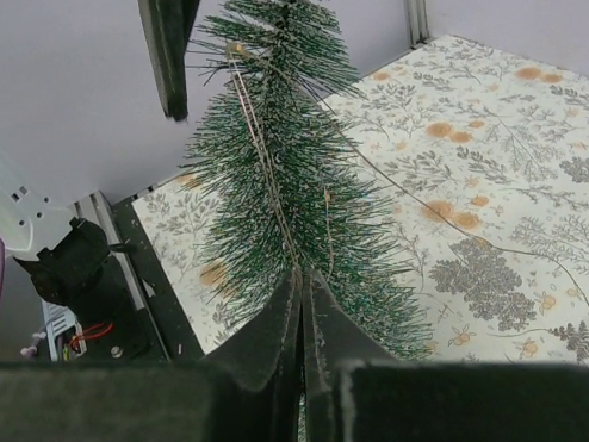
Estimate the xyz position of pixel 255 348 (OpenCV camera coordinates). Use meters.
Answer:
(-0.007, 0.023, 0.085)

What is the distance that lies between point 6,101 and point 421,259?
0.65 metres

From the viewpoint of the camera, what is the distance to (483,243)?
53.8 cm

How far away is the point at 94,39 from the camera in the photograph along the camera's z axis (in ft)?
2.39

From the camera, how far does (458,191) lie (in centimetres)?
61.2

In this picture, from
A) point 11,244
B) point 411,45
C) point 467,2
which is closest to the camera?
point 11,244

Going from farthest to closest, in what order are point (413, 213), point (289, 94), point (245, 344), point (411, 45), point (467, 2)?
1. point (411, 45)
2. point (467, 2)
3. point (413, 213)
4. point (289, 94)
5. point (245, 344)

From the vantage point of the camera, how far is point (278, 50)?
0.715 ft

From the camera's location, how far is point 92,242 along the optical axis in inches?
21.34

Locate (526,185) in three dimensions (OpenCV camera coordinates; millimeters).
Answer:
(296, -46, 586)

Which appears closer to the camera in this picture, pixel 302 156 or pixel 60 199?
pixel 302 156

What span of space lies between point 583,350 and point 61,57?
30.91 inches

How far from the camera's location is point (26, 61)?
2.298 feet

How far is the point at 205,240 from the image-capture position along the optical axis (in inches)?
26.71

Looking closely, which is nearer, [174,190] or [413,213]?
[413,213]

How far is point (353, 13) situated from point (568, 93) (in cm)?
42.8

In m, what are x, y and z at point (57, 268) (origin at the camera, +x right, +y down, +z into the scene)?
(-0.256, 0.052, 0.509)

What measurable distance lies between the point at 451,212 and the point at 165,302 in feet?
1.27

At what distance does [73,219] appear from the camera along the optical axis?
52.5cm

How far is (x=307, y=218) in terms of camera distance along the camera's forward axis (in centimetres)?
25.8

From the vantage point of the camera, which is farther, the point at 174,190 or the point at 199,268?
the point at 174,190

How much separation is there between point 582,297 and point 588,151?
0.787ft

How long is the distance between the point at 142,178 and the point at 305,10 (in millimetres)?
734
